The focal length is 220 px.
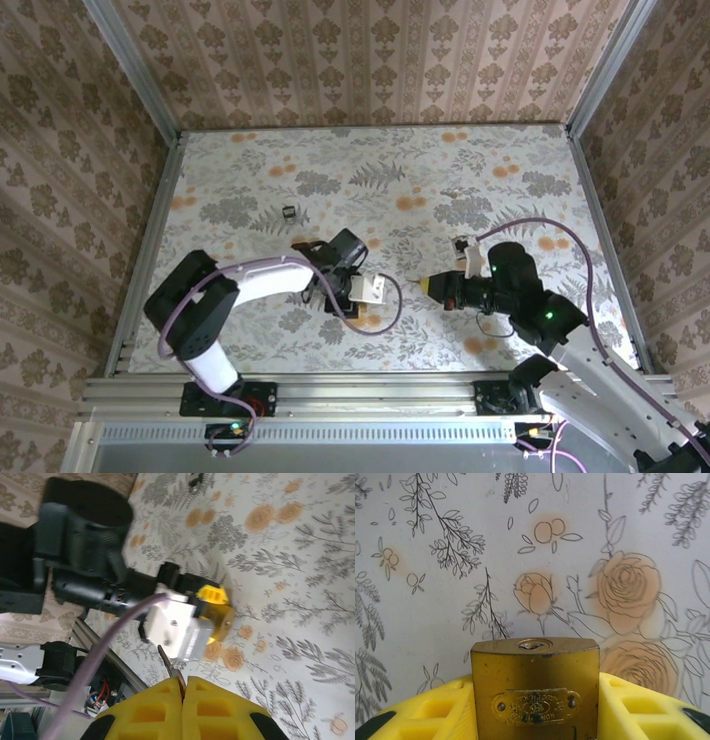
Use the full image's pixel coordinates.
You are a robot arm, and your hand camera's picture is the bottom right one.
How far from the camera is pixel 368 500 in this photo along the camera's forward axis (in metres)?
0.098

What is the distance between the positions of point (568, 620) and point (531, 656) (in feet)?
0.094

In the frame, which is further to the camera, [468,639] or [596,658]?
[468,639]

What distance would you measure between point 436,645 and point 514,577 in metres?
0.049

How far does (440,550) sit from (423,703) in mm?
64

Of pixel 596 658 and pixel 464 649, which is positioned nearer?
pixel 596 658

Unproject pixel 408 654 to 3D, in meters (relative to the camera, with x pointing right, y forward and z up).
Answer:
(-0.061, 0.104, -0.023)

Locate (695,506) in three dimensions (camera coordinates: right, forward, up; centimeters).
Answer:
(6.4, 8.5, 4.0)

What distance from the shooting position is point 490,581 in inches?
3.80

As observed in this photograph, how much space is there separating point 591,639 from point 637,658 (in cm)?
2.4

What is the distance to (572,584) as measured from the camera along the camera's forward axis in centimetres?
9.3

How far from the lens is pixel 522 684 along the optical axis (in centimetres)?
7.5

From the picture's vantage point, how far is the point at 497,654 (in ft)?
0.250

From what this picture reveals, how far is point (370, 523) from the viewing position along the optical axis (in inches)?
3.92

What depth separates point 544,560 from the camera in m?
0.093

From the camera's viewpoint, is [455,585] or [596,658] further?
[455,585]

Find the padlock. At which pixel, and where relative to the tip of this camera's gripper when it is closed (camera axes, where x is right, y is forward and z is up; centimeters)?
(535, 695), offset (-0.1, -1.9, 0.4)

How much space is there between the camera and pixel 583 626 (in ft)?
0.310
